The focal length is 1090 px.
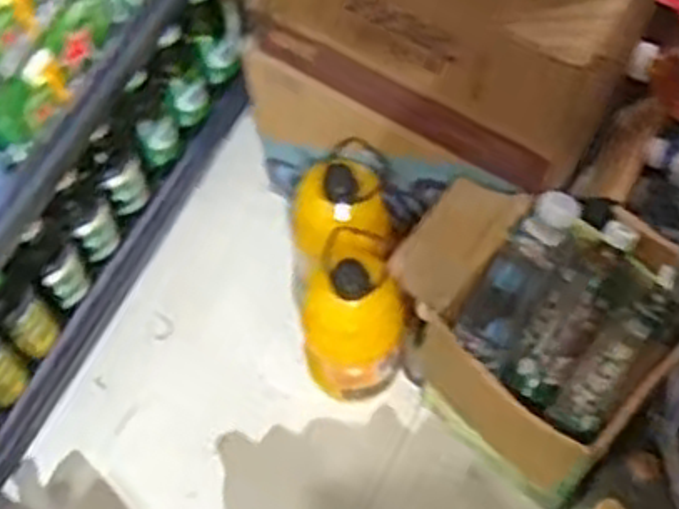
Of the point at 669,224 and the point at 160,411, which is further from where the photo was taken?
the point at 160,411

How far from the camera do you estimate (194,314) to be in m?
1.498

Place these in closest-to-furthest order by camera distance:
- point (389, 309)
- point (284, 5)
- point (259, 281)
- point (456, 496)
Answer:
1. point (284, 5)
2. point (389, 309)
3. point (456, 496)
4. point (259, 281)

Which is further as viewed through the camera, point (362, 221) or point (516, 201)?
point (362, 221)

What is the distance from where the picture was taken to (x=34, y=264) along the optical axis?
122.7 cm

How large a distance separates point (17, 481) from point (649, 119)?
87.4cm

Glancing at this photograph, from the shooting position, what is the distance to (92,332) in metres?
1.478

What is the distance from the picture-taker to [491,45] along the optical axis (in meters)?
0.989

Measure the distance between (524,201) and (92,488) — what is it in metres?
0.659

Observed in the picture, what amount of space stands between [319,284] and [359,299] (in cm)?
4.8

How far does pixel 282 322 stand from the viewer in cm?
147.9

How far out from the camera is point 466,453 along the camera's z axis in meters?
1.374

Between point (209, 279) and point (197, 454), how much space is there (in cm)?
24.9

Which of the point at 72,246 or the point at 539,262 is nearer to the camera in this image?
the point at 539,262

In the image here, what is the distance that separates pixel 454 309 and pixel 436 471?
1.027 ft

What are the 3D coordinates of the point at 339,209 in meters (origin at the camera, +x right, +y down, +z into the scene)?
(0.000, -0.052, 1.263)

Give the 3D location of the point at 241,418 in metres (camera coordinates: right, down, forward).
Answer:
(-0.128, 0.213, 1.421)

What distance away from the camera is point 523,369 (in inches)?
44.84

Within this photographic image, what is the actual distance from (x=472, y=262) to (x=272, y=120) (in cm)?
34.8

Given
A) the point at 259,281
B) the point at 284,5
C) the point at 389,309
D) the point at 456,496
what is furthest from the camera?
the point at 259,281

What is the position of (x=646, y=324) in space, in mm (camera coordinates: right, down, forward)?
(299, 68, 1075)

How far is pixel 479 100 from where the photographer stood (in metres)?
1.076

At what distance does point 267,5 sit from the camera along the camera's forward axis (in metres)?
1.123
